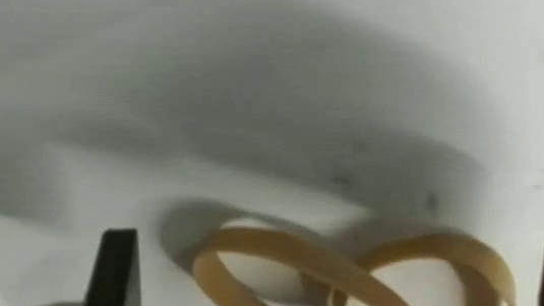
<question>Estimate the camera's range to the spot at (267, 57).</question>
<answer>Roughly 167mm.</answer>
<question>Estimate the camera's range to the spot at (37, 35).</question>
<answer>Roughly 162mm.</answer>
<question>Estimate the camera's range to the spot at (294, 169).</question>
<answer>Roughly 178mm.</answer>
